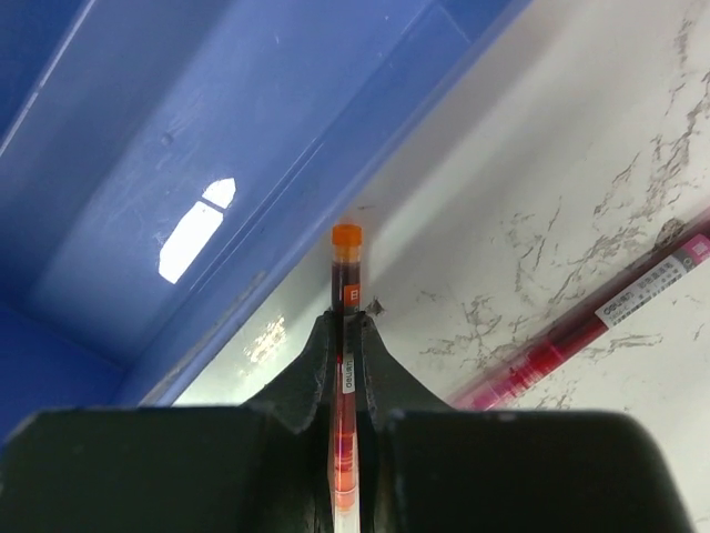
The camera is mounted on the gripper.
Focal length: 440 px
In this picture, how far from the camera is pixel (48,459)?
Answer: 1.3 inches
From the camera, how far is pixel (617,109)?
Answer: 5.2 inches
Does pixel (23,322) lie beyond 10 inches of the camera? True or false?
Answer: false
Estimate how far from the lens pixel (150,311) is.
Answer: 5.9 inches
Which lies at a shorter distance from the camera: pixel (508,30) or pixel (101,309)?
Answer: pixel (508,30)
